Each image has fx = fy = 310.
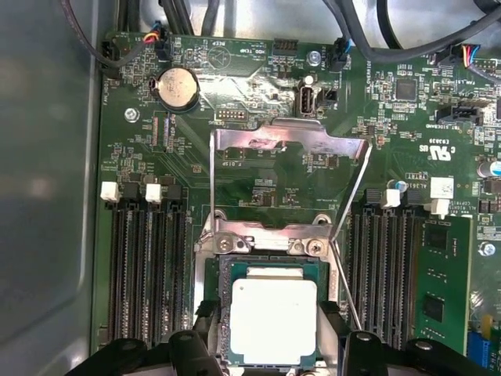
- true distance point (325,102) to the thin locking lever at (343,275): 9 cm
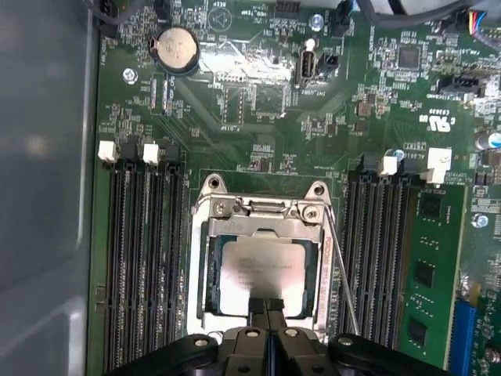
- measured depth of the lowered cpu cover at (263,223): 16 cm
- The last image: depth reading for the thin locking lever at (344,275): 17 cm
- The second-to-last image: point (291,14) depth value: 18 cm
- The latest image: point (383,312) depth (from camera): 17 cm
